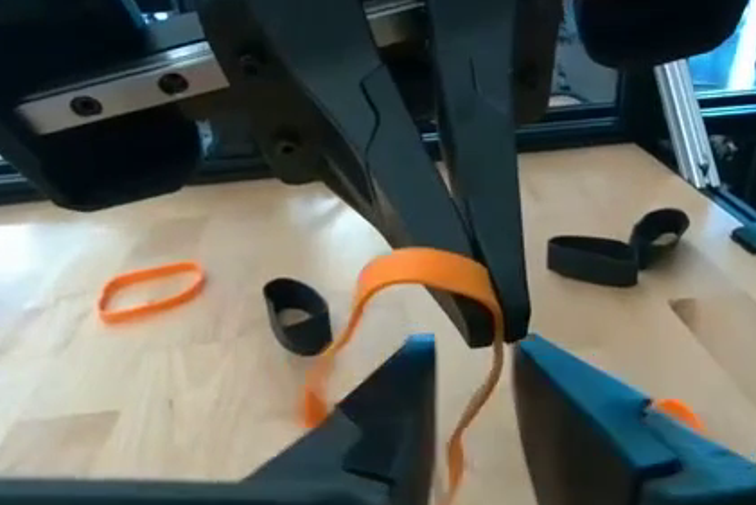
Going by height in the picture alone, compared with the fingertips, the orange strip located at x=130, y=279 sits higher.
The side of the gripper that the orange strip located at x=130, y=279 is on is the left.
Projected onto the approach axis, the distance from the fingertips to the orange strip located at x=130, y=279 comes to 10 inches.
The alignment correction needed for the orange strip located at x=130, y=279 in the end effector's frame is 8 inches to the left and 3 inches down.
